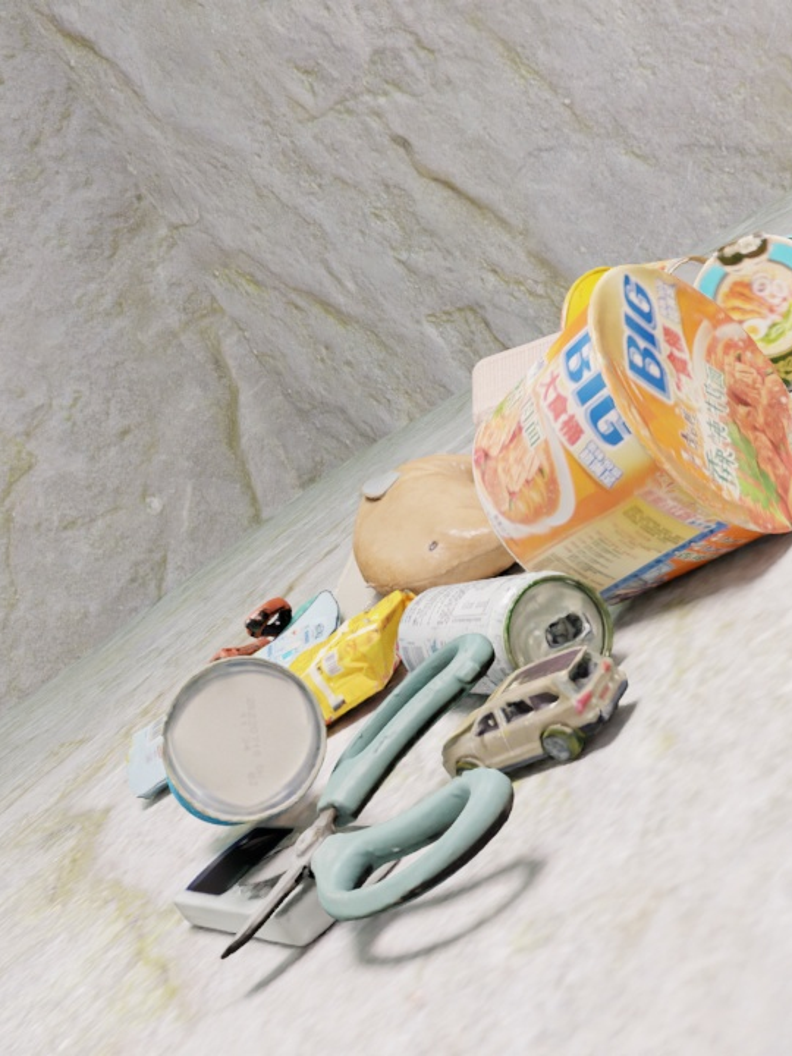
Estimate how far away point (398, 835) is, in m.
0.527
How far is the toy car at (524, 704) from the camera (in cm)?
56.5
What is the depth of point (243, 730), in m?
0.624
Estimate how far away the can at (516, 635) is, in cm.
66.8
